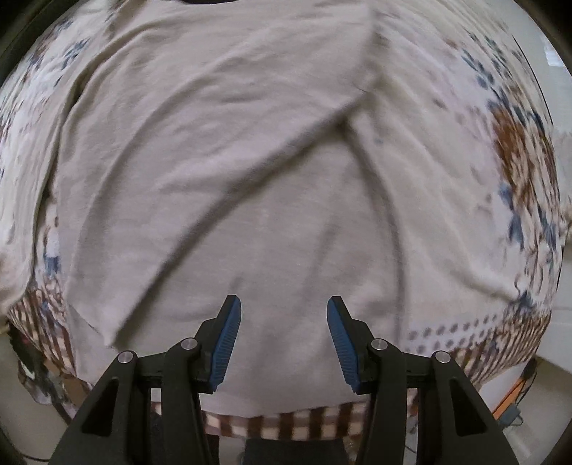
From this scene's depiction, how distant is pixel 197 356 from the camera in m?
0.067

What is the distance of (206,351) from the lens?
0.231 ft

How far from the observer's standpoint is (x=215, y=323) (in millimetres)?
88

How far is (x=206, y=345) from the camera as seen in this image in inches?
2.91

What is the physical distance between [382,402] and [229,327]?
0.229ft

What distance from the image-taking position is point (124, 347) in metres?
0.122

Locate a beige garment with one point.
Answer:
(248, 178)

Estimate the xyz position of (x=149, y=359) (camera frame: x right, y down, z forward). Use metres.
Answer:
(-0.053, 0.048, 0.065)

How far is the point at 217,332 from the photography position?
0.082m

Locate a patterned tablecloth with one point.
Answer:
(517, 171)

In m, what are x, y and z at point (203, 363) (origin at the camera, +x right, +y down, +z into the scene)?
(-0.029, 0.045, 0.065)

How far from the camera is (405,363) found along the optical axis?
0.195ft

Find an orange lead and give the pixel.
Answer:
(513, 396)

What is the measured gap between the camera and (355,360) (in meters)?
0.069

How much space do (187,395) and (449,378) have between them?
8.6 cm
